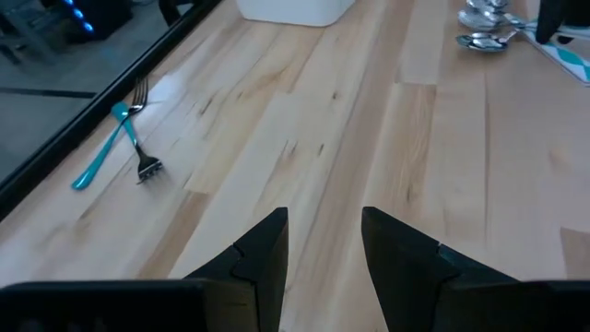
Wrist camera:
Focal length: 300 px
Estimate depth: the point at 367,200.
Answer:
24.3 cm.
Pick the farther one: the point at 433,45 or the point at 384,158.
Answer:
The point at 433,45.
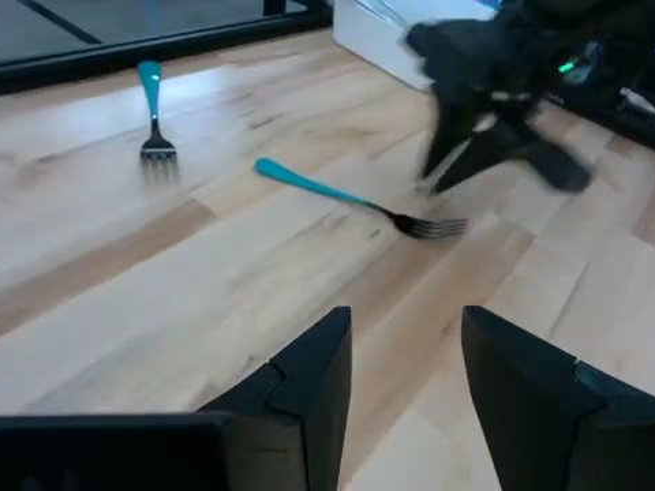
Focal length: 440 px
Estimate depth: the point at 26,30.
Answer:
240.0 cm.
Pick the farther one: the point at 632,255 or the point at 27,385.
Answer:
The point at 632,255.
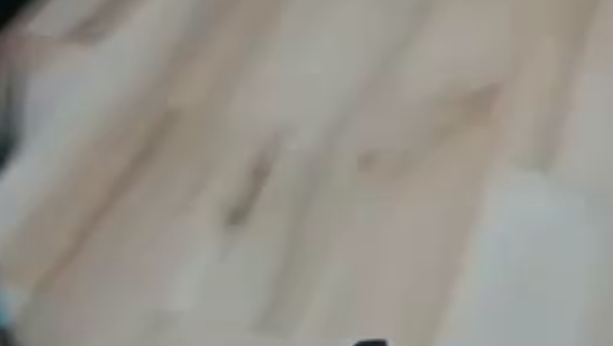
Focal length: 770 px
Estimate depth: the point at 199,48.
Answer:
34.1 cm.
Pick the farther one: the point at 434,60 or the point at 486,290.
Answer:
The point at 434,60.
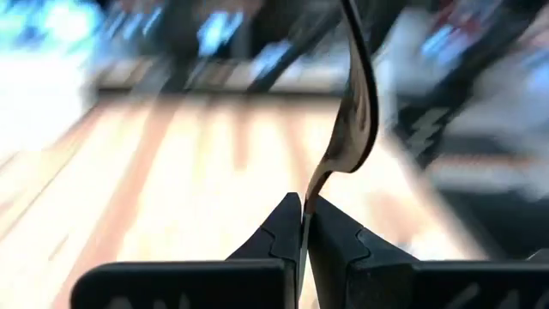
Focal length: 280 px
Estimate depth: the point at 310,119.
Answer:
55.6 cm.
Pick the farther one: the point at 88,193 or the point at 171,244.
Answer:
The point at 88,193.
